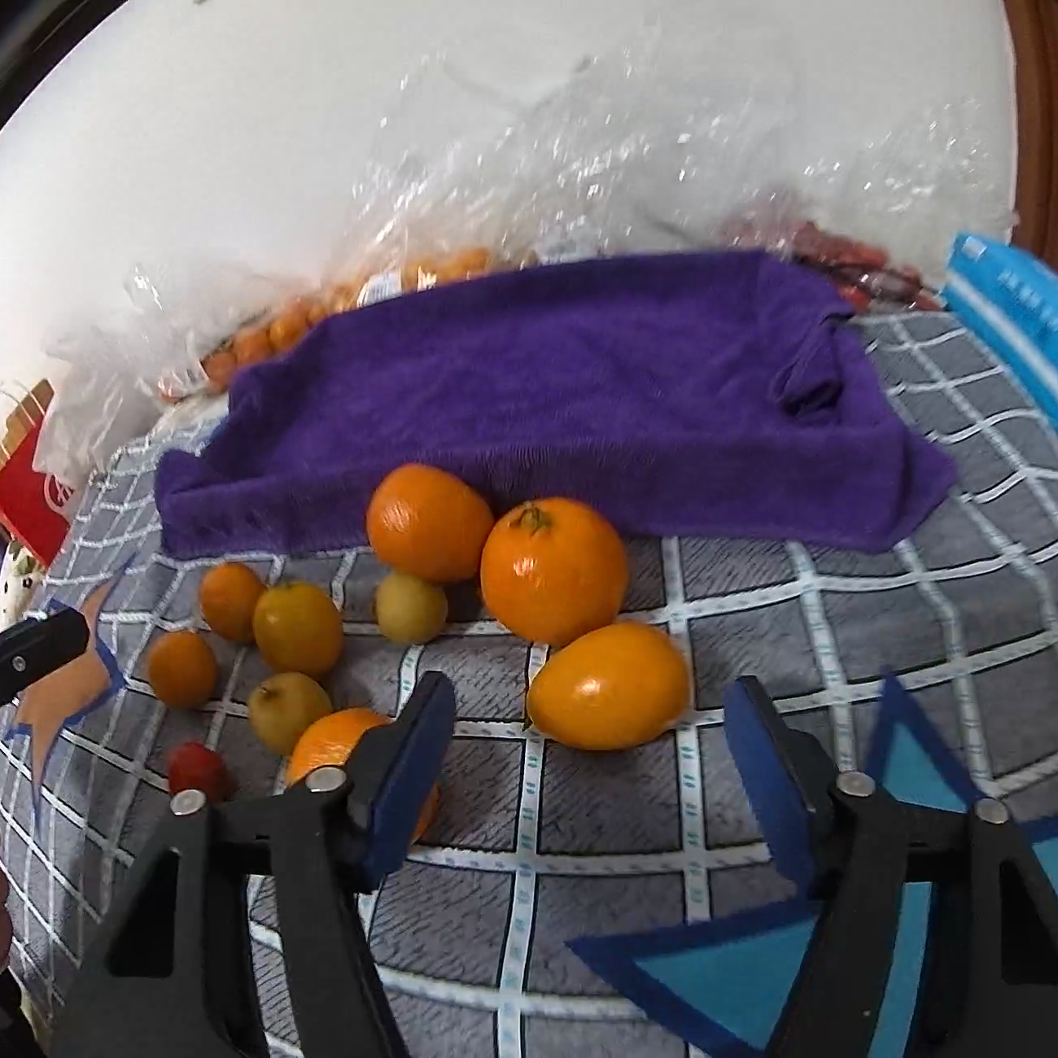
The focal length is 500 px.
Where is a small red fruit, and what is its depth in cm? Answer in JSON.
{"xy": [194, 764], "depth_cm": 11.7}
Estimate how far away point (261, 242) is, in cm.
38.3
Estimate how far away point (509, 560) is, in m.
0.137
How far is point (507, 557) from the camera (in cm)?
13.8
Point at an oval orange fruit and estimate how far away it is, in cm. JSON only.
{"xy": [607, 685], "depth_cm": 11.6}
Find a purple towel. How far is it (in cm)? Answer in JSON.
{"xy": [579, 384], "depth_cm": 24.1}
